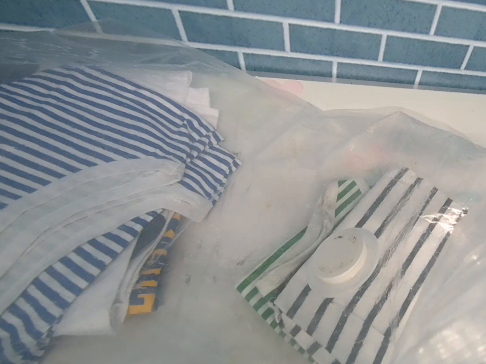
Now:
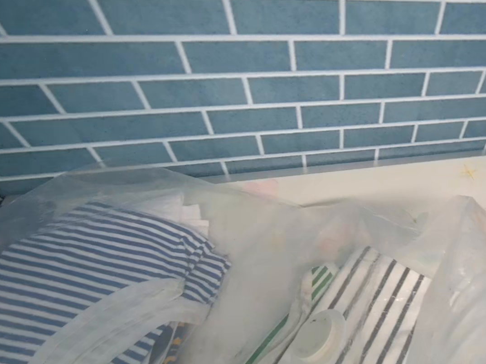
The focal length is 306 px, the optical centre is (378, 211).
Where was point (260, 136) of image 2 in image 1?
[288, 25]
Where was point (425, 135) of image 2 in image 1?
[478, 62]
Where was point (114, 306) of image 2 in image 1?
[96, 181]
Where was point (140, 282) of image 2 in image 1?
[130, 159]
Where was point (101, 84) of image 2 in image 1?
out of view
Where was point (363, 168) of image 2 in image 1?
[402, 89]
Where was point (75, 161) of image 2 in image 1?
[64, 15]
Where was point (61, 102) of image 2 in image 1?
out of view
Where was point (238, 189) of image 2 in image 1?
[256, 80]
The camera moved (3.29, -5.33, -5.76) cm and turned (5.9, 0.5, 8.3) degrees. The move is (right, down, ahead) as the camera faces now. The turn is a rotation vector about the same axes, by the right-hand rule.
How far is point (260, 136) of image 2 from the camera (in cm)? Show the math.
Same point in image 1: (288, 25)
Lens distortion: small, but non-square pixels can throw off triangulation
Depth ≈ 44.4 cm
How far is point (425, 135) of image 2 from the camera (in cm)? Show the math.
Same point in image 1: (478, 62)
Lens distortion: small, but non-square pixels can throw off triangulation
Depth ≈ 51.8 cm
